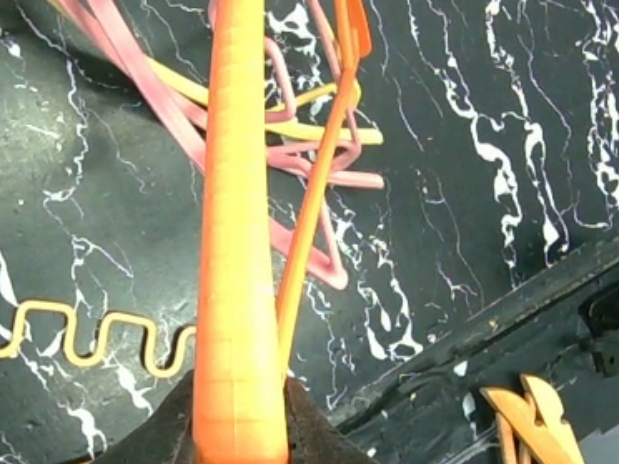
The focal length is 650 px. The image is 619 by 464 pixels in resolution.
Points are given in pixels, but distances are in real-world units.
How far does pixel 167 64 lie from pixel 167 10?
0.101 ft

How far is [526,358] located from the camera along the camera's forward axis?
52.1 centimetres

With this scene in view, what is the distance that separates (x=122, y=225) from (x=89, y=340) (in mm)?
70

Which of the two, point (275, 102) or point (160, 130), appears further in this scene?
point (275, 102)

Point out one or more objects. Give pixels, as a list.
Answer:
- flat orange plastic hanger (237, 198)

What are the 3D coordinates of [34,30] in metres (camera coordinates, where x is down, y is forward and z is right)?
(-0.110, 0.356, -0.151)

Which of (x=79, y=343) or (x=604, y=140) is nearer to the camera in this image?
(x=79, y=343)

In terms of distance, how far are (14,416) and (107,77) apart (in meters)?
0.200

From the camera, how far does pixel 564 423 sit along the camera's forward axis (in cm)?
51.6

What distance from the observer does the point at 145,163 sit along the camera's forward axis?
383mm

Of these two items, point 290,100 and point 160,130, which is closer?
point 160,130

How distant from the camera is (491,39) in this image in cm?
50.4

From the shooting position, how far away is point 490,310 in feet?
1.651

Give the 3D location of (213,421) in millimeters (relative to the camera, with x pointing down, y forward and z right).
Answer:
(30, 100, -15)

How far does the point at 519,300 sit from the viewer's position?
51.8 centimetres

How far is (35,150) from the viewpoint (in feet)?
1.163

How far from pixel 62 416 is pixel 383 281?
0.229 meters

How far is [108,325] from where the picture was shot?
1.211ft
